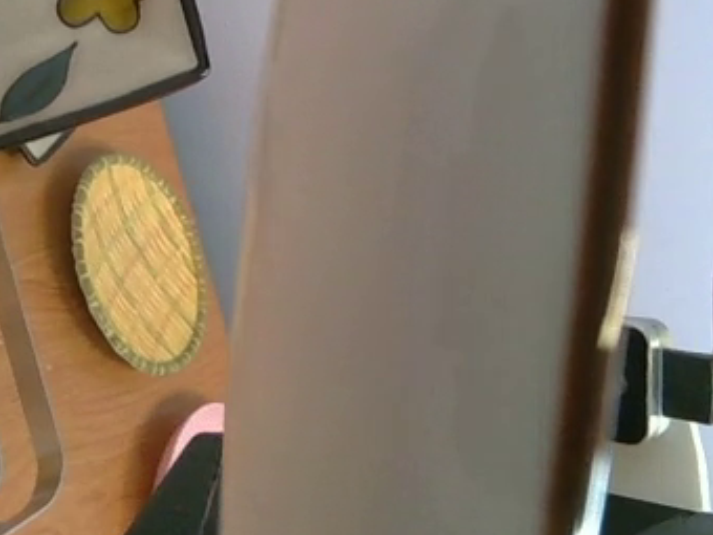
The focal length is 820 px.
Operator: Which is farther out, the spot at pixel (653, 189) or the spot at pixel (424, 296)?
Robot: The spot at pixel (653, 189)
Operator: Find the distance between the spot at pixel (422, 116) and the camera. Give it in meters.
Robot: About 0.070m
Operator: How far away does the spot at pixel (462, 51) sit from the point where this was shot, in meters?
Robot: About 0.069m
